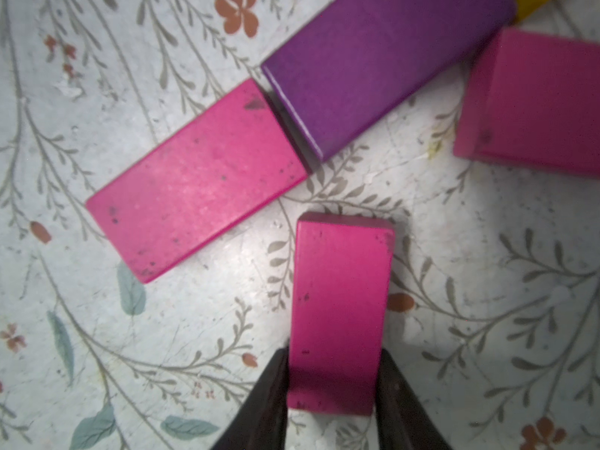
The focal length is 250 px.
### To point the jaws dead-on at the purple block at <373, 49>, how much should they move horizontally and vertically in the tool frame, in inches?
right by 0.4 in, then up by 3.8 in

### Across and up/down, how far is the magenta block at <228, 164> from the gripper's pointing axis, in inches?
left by 1.2 in, then up by 2.7 in

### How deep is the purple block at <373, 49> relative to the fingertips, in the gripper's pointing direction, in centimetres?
around 1.2 cm

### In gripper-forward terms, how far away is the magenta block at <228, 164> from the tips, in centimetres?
around 0.6 cm

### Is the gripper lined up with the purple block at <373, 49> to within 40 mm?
nope

